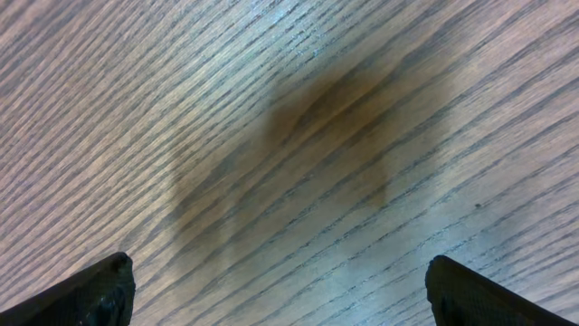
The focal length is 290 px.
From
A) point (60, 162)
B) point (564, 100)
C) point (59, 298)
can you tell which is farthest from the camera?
point (60, 162)

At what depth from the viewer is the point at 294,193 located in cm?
12.3

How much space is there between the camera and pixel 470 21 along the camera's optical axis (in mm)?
99

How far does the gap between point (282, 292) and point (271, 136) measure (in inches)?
2.90

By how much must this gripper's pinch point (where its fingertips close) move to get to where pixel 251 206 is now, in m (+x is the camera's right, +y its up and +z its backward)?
(-0.015, 0.016, -0.032)

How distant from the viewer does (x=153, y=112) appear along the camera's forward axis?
0.121m

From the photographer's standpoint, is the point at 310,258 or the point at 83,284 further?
the point at 310,258

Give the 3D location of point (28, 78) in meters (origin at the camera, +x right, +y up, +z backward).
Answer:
(-0.110, 0.036, -0.124)

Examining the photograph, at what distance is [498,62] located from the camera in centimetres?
10.1

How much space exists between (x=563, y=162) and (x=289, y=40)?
110 millimetres

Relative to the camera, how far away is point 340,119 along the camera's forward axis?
0.370 ft

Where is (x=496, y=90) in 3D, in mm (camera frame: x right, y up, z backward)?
(75, 26, -103)

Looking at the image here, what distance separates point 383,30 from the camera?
0.338 feet

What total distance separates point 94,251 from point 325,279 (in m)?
0.113

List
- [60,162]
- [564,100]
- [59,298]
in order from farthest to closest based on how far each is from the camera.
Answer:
[60,162] → [564,100] → [59,298]

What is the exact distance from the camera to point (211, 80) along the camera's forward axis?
0.377 feet

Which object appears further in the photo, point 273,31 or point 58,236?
point 58,236

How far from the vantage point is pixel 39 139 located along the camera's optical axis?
13.1 centimetres

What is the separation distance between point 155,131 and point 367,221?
9.7cm

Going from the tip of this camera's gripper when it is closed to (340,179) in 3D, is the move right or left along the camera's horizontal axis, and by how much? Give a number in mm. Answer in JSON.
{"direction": "right", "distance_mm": 22}

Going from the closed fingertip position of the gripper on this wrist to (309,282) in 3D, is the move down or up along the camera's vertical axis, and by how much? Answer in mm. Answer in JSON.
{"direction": "down", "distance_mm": 20}

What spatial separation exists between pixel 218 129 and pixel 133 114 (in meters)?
0.037

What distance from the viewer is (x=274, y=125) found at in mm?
116

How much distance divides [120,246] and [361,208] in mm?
115

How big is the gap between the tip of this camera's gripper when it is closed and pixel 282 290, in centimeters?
4.8

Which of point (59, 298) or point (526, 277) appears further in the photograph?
point (526, 277)

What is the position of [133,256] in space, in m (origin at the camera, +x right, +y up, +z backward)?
(-0.074, -0.046, -0.141)
